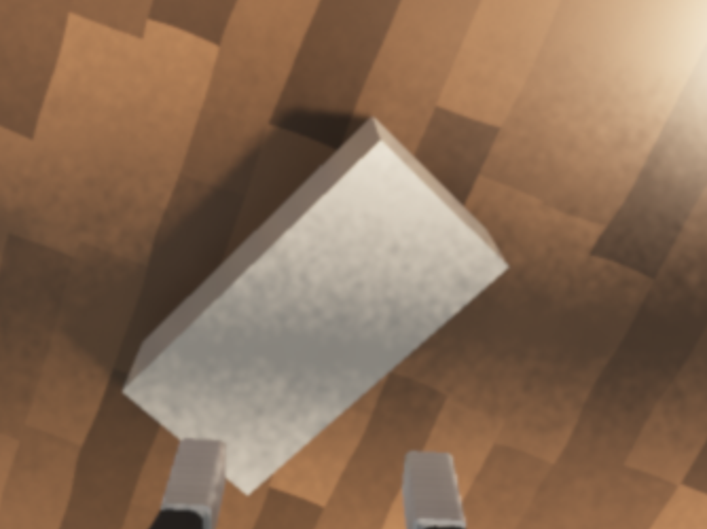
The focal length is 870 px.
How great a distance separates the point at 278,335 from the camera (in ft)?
0.790

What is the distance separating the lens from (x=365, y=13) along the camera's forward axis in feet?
0.797

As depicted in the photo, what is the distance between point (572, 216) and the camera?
0.267 metres

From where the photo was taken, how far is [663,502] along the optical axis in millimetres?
304

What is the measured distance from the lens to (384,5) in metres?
0.242

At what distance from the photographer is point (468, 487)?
0.981ft

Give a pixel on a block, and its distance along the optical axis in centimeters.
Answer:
(314, 307), 23.8 centimeters

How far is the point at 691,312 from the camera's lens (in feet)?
0.917
